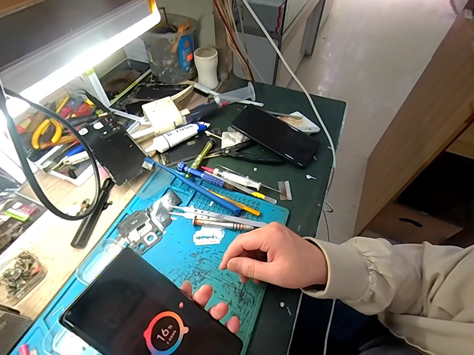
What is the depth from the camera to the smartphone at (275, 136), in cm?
48.8
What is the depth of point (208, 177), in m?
0.412
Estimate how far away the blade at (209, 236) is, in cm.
37.3
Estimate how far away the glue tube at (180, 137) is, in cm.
49.0
